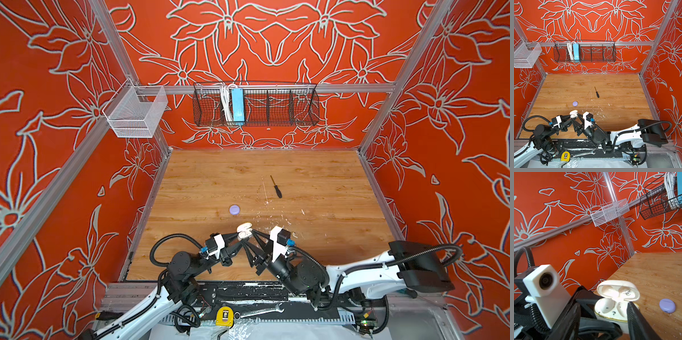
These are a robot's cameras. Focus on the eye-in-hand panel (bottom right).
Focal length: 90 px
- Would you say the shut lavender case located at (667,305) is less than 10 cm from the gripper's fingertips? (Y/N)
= N.
